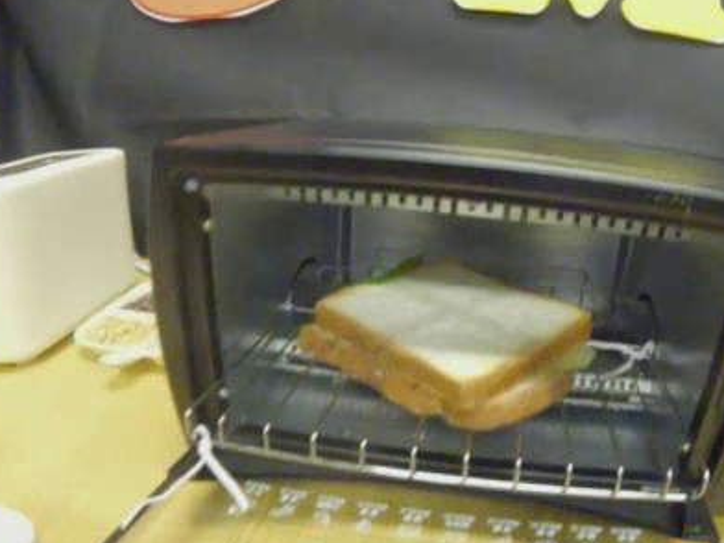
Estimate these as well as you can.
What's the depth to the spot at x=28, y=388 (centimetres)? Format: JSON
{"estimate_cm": 39.9}
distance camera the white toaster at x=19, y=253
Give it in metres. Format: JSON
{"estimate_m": 0.408}
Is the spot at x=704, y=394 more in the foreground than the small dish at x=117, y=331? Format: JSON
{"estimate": true}
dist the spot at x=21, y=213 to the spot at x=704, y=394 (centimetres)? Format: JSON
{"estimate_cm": 45.6}
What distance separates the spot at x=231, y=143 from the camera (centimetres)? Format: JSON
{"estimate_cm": 24.0}
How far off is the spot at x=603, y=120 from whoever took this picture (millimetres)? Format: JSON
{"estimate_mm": 619}
